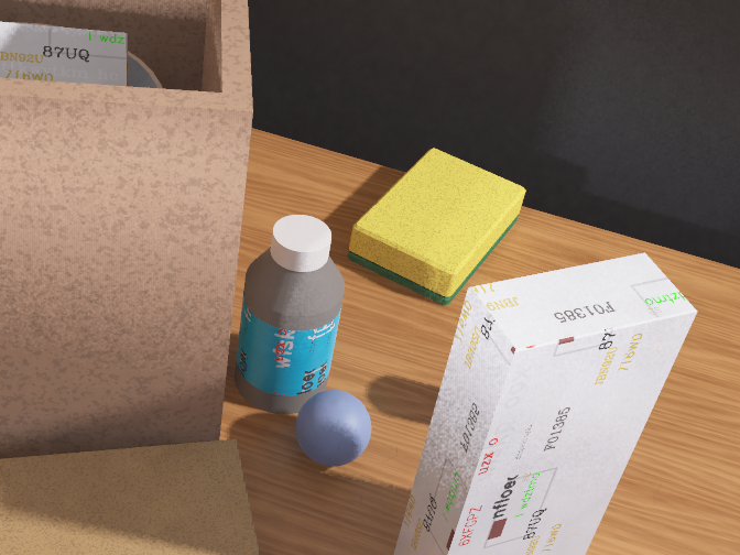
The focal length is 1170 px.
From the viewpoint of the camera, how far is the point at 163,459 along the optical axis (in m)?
0.576

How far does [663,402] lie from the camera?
693mm

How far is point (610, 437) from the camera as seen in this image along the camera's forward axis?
0.509 m

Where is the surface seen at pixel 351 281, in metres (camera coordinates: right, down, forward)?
(-0.011, 0.002, 0.732)

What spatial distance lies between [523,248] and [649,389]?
296mm

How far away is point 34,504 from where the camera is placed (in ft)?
1.786

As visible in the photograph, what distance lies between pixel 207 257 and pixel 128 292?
41 mm

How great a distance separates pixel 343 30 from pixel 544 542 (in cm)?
48.2

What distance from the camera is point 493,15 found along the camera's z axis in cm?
85.9

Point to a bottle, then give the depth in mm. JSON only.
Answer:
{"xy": [289, 317], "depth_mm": 592}

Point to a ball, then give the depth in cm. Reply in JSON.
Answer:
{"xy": [333, 427], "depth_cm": 59.2}

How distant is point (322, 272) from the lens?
0.594 metres

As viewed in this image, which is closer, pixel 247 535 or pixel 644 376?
pixel 644 376

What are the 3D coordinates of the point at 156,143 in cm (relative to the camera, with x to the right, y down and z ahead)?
(-8.6, -5.4, 46.9)

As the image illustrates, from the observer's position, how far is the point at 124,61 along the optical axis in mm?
639

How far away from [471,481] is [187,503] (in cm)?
15.1

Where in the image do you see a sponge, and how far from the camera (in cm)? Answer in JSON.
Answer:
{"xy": [436, 225], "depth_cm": 74.1}

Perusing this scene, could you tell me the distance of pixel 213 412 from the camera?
580 millimetres

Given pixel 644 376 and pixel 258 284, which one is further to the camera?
pixel 258 284
